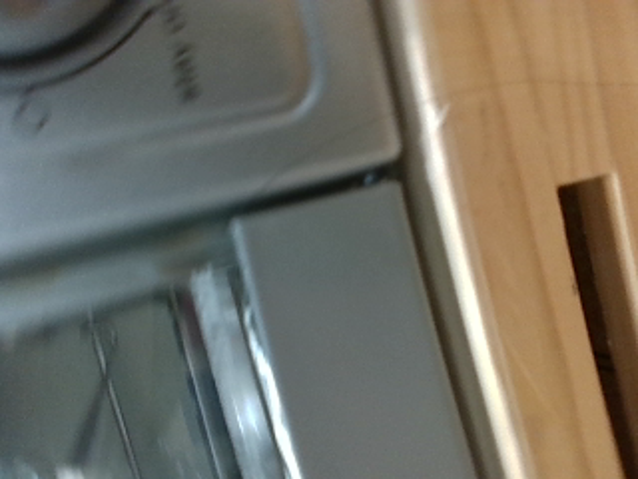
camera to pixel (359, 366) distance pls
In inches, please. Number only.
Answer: 3.2
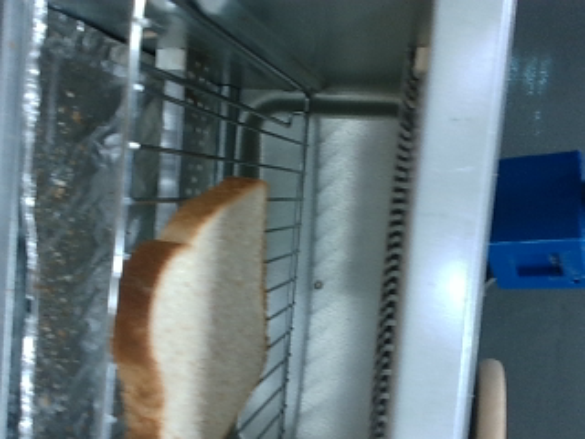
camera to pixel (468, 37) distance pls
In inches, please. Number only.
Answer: 6.8
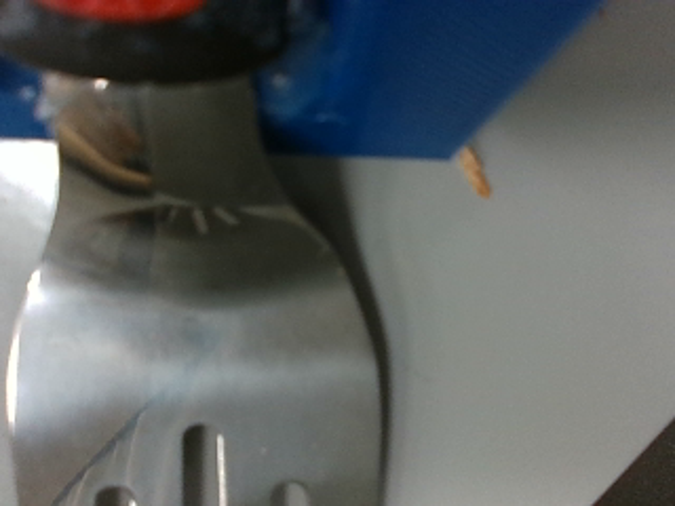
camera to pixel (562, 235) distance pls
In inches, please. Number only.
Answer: 3.1
